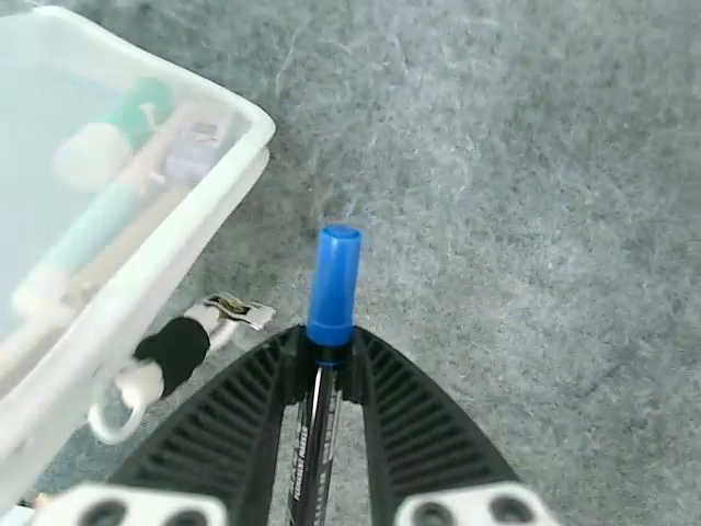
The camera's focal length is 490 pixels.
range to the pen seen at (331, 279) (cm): 12.4
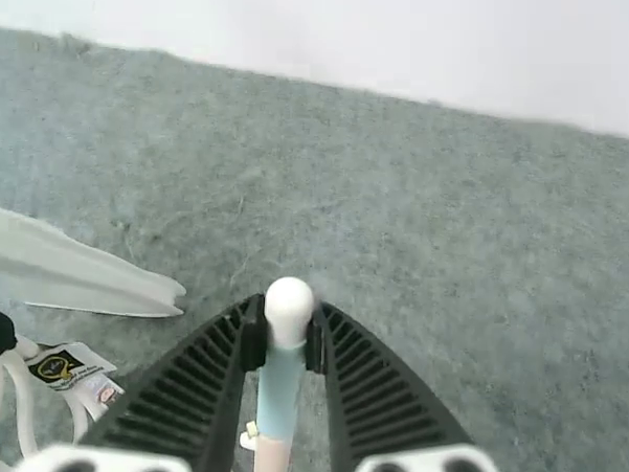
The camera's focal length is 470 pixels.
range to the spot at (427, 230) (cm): 37.7
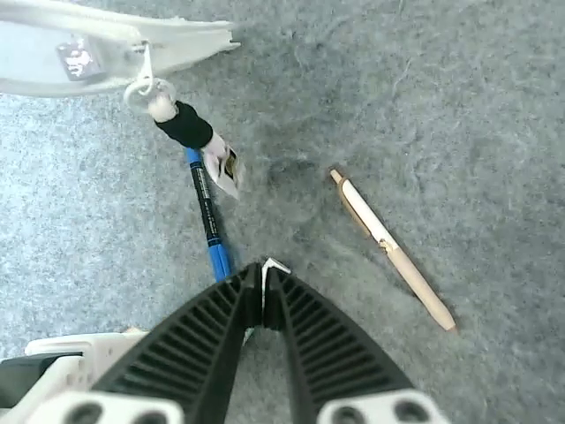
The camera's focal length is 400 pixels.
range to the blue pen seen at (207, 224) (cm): 32.3
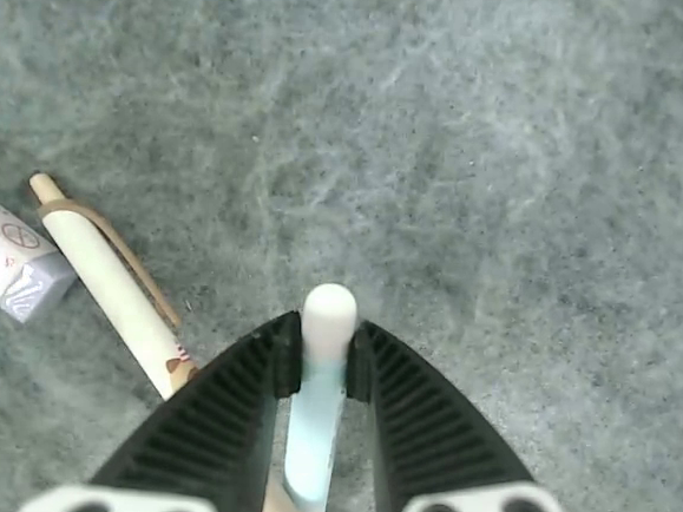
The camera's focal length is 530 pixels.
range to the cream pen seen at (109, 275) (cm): 14.2
